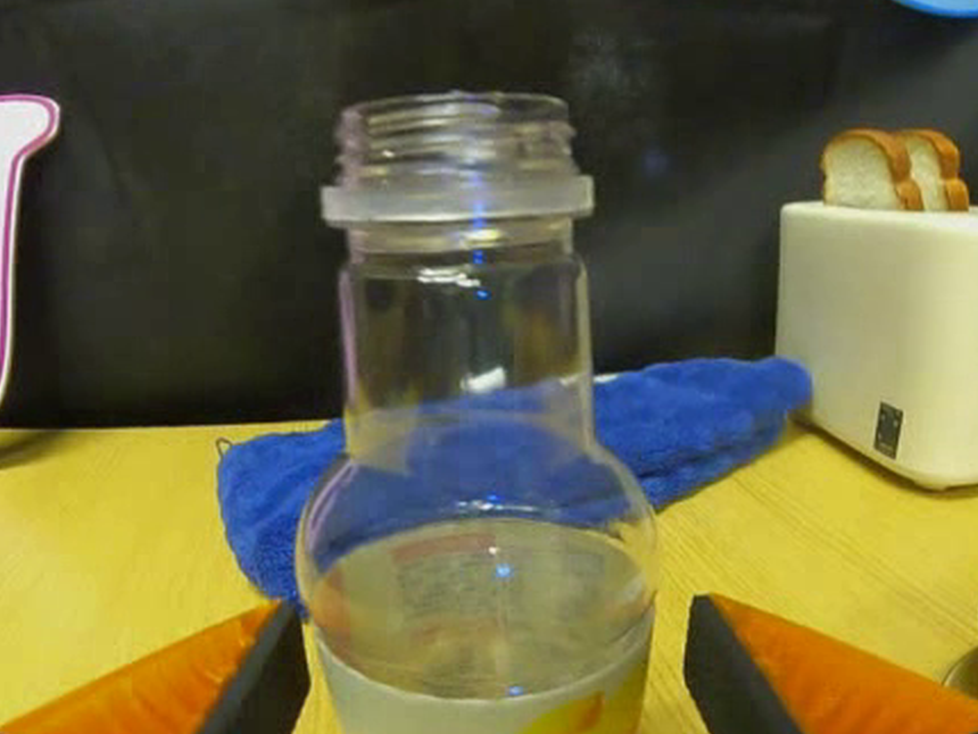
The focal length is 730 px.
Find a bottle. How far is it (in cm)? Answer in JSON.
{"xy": [481, 528], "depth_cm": 9.6}
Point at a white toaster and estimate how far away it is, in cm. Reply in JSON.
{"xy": [924, 296], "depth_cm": 32.5}
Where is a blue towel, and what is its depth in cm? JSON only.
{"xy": [692, 414], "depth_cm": 39.5}
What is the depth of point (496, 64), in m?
0.470
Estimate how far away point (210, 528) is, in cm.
33.7
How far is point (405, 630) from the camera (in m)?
0.094
